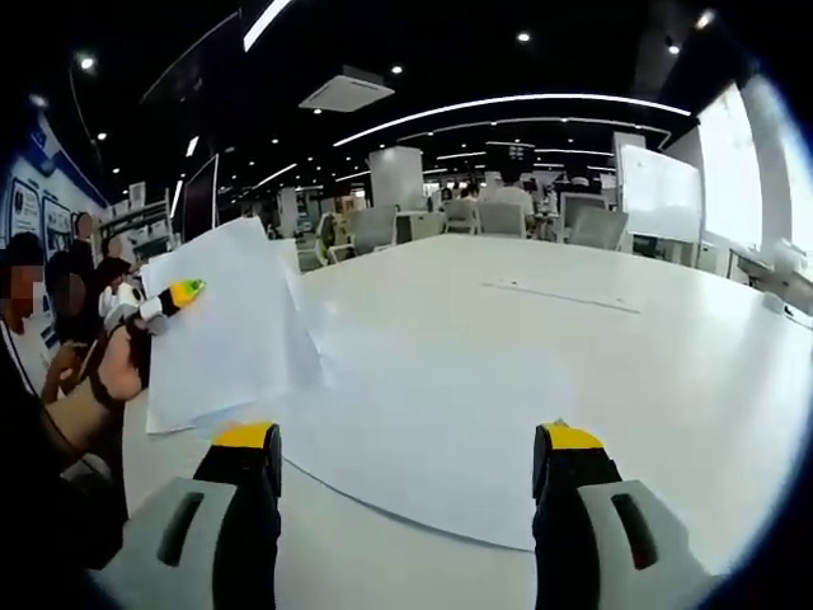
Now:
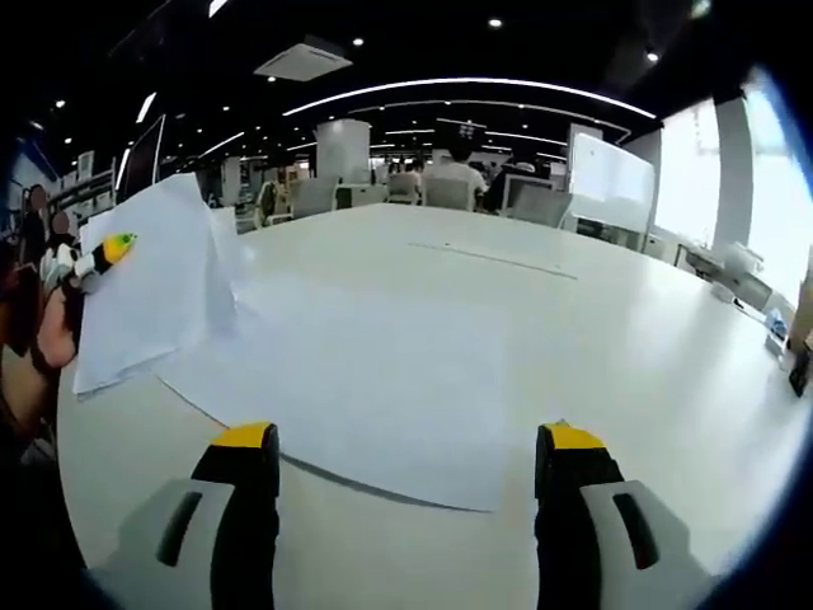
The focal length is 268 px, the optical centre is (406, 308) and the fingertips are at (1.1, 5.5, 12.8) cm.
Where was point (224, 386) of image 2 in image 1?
[310, 440]
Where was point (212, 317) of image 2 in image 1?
[294, 370]
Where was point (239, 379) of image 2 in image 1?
[324, 433]
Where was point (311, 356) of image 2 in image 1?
[393, 410]
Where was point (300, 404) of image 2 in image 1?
[382, 456]
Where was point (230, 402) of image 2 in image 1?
[316, 455]
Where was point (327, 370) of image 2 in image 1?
[407, 423]
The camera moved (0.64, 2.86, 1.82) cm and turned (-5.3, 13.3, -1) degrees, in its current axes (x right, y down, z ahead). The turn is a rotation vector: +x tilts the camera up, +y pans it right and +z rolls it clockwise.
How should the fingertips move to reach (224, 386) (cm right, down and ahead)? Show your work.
Match in image 1: (310, 440)
Lens distortion: too large to triangulate
Depth by eye ≈ 14.6 cm
Right of the camera ≈ -12.5 cm
Down from the camera ≈ 5.4 cm
Offset = (right, down, depth) - fingertips = (-12.5, 5.4, 14.6) - (1.1, 5.5, 12.8) = (-13.6, -0.1, 1.8) cm
Between the fingers? no
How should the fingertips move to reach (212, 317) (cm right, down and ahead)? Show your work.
Match in image 1: (294, 370)
Lens distortion: too large to triangulate
Depth by eye ≈ 20.6 cm
Right of the camera ≈ -18.5 cm
Down from the camera ≈ 0.9 cm
Offset = (right, down, depth) - fingertips = (-18.5, 0.9, 20.6) - (1.1, 5.5, 12.8) = (-19.6, -4.6, 7.8) cm
Between the fingers? no
